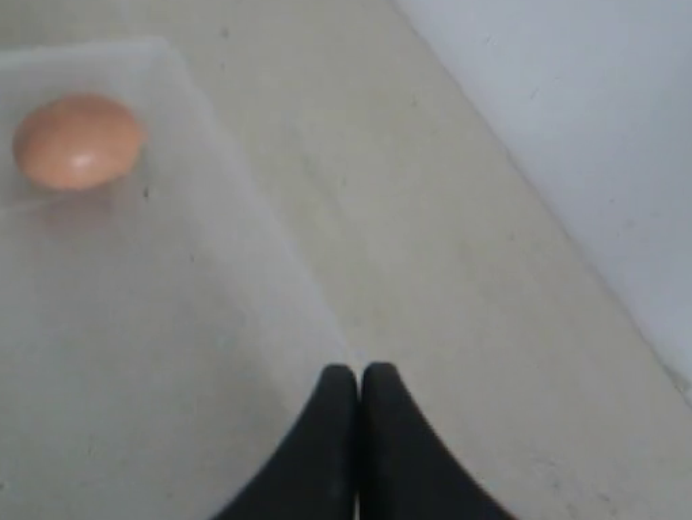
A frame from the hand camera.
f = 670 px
The range from the camera to the egg at column 79, row 141 is 30 cm.
In the comparison between the surface at column 520, row 425 and the surface at column 448, row 151, the closer to the camera is the surface at column 520, row 425.
In this photo, of the surface at column 234, row 312 and the surface at column 14, row 345, the more distant one is the surface at column 234, row 312.
The estimated depth of the surface at column 327, row 250 from the camera is 39 cm.
Taking depth into account, the surface at column 660, row 68 and the egg at column 79, row 141 are 32 cm apart.
A straight line from the surface at column 448, row 151 to the surface at column 520, row 425 would be 19 cm long.
